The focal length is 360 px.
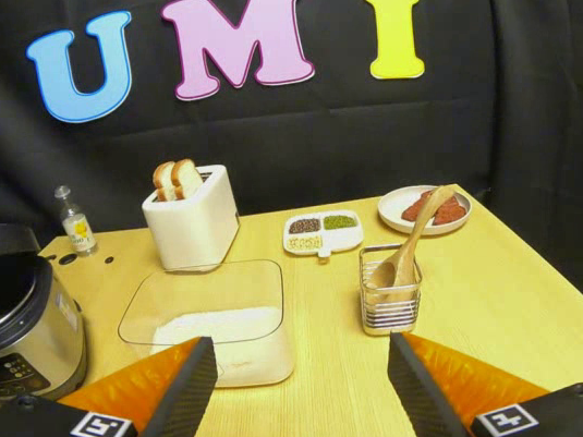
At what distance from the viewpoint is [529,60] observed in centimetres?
77.4

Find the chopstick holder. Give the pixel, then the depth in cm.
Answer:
(390, 301), 43.2 cm

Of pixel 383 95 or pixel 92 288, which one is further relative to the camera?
pixel 383 95

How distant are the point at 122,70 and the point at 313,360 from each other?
0.833 metres

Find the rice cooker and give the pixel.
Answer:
(17, 332)

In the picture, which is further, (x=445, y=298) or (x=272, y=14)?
(x=272, y=14)

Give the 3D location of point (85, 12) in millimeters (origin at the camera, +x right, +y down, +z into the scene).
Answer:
(-544, -586, 632)

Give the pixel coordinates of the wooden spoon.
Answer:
[410, 233]

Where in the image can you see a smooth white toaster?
[193,228]

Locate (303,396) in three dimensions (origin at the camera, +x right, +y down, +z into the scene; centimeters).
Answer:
(1.3, 24.3, 37.0)

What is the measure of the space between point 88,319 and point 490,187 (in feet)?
4.018

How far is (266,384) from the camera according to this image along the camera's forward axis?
38.6cm

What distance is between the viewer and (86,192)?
0.862m

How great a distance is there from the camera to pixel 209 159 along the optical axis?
0.879 m

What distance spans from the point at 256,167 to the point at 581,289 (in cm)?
111.9

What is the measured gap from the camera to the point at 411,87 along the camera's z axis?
874 mm

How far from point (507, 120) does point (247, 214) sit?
0.871 meters

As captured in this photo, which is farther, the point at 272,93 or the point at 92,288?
the point at 272,93

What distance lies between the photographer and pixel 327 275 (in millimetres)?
593

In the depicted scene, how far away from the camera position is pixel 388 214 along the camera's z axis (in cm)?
73.4

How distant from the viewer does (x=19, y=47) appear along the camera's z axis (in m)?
0.629
